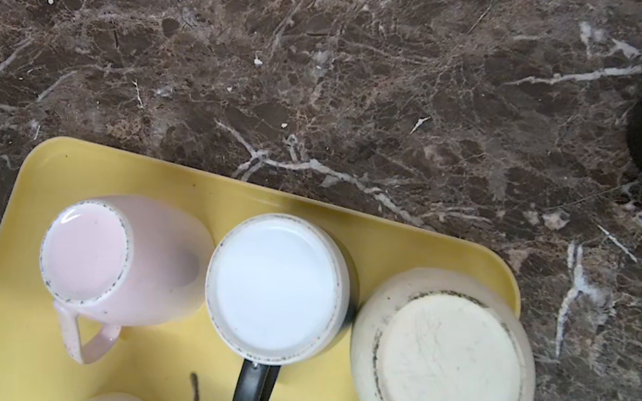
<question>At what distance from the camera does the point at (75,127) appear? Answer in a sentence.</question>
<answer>From the lens, the point at (75,127) is about 34.9 centimetres away.</answer>
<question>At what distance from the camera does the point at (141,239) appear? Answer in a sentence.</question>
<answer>From the lens, the point at (141,239) is about 22.5 centimetres away.</answer>
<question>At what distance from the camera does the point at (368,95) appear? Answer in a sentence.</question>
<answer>From the lens, the point at (368,95) is about 33.8 centimetres away.</answer>
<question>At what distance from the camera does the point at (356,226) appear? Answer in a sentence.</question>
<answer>From the lens, the point at (356,226) is about 31.3 centimetres away.</answer>
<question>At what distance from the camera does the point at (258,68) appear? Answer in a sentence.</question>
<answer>From the lens, the point at (258,68) is about 34.8 centimetres away.</answer>
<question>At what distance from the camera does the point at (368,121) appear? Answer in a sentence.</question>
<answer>From the lens, the point at (368,121) is about 33.4 centimetres away.</answer>
